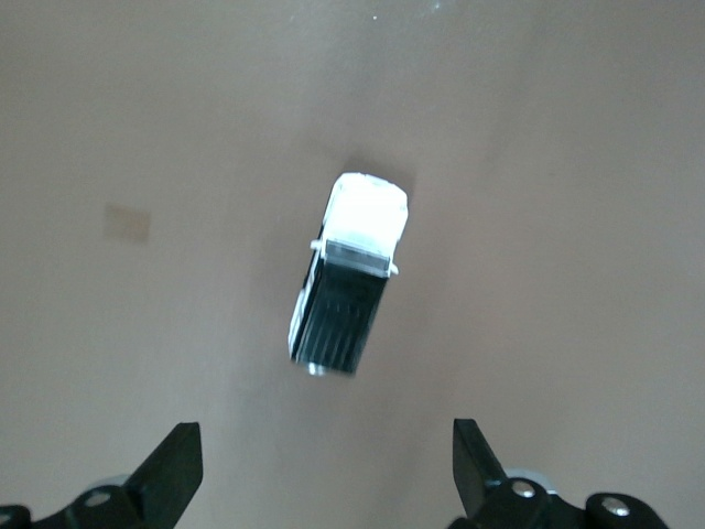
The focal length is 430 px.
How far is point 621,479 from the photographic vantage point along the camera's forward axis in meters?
0.370

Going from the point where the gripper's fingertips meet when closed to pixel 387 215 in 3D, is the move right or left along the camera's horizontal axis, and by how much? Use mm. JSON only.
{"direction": "right", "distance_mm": 31}

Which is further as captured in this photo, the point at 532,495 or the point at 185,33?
the point at 185,33

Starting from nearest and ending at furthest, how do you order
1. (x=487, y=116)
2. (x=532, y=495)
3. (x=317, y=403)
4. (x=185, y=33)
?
(x=532, y=495)
(x=185, y=33)
(x=487, y=116)
(x=317, y=403)

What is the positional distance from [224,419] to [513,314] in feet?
0.773

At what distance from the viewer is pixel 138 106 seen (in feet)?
0.868

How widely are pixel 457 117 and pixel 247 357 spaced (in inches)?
8.84

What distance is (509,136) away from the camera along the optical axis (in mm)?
285

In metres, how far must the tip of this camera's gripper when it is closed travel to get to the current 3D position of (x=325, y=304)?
0.108

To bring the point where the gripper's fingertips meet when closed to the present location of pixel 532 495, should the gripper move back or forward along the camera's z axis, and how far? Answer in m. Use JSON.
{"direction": "back", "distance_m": 0.064}

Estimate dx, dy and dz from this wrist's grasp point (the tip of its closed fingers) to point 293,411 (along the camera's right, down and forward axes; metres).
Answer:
(-0.038, 0.048, 0.167)

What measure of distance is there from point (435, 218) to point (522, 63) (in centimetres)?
11.3

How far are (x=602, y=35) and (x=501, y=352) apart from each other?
0.226 metres

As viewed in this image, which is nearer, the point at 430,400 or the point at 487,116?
the point at 487,116

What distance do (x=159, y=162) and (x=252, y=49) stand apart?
0.093 m

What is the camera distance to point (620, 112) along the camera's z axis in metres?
0.285

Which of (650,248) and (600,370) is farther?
(600,370)

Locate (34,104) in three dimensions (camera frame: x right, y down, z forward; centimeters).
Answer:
(-19.7, -10.2, 26.0)

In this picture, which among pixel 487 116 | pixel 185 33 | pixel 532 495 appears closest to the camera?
pixel 532 495

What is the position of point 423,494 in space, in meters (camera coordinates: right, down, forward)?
(0.058, 0.191, 0.361)

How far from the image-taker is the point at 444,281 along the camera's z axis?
310 millimetres

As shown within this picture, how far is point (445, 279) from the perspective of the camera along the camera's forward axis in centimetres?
31.0

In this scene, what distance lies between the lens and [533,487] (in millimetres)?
103

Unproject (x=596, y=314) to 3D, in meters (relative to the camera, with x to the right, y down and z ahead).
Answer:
(0.185, 0.035, 0.325)

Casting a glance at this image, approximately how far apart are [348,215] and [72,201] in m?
0.182

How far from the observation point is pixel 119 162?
0.273m

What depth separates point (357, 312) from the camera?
26.7 centimetres
